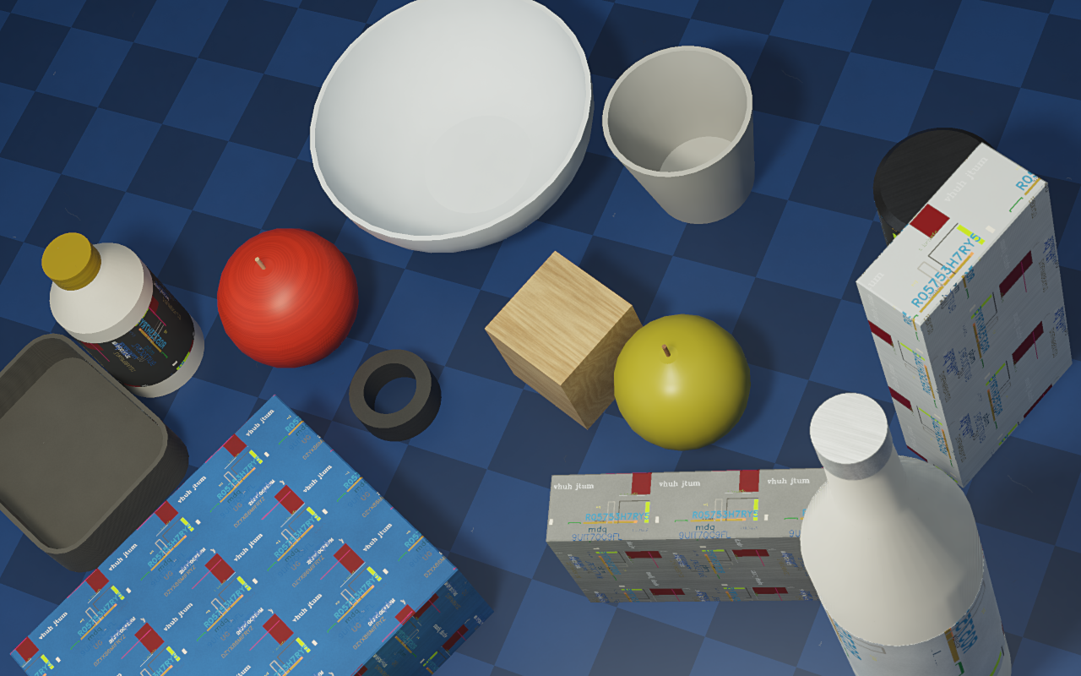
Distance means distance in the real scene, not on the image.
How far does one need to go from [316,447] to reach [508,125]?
10.04 inches

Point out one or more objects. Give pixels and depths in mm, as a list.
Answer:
- box (970, 313): 1018 mm

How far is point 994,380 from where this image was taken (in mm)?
1090

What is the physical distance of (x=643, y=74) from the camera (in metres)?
1.236

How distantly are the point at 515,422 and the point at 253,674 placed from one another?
21.1cm

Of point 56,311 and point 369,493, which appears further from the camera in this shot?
point 56,311

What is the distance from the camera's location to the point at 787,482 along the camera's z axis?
1075 millimetres

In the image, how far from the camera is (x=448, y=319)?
1280 millimetres

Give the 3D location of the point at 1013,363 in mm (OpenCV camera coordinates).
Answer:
(237, 13, 1096)

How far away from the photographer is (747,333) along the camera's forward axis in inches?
48.14

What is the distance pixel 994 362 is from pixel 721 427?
0.516 ft

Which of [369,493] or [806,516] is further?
[369,493]

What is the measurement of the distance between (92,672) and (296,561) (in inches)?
4.87

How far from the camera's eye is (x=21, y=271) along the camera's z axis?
138.1cm

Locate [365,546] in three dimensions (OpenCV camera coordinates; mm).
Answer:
(-92, 110, 1152)

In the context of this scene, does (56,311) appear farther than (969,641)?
Yes

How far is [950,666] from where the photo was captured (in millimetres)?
999

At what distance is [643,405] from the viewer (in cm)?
115.5
